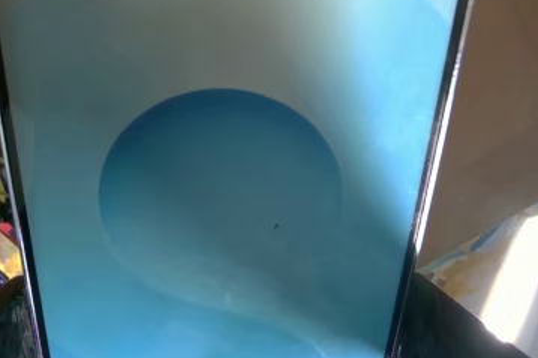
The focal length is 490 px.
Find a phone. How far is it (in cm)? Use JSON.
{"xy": [224, 36], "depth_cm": 7.6}
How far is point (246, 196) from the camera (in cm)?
8.6
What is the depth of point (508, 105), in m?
0.863
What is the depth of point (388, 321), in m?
0.094
